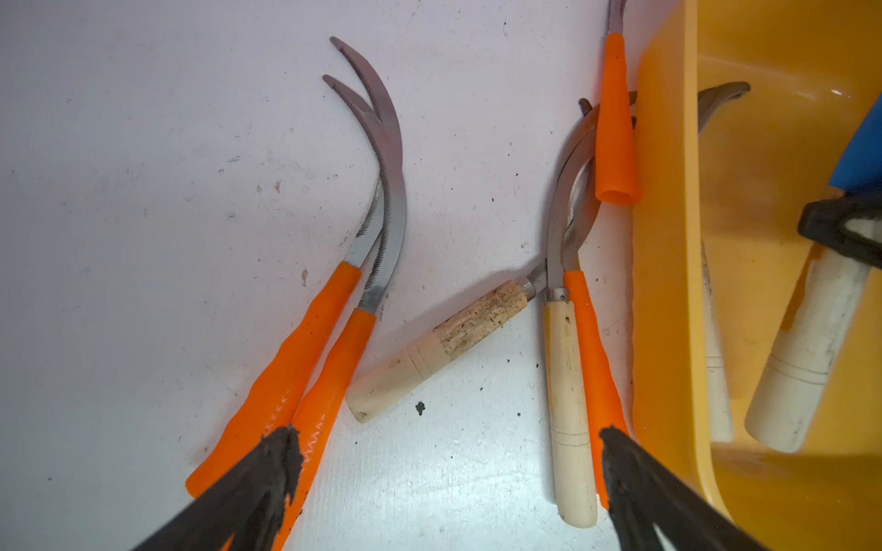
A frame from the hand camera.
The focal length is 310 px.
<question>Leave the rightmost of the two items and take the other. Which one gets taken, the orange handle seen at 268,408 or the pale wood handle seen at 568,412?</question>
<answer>The orange handle.</answer>
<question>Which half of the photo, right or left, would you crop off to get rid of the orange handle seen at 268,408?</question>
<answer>Left.</answer>
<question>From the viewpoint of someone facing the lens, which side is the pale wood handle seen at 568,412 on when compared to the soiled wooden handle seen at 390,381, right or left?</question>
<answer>Left.</answer>
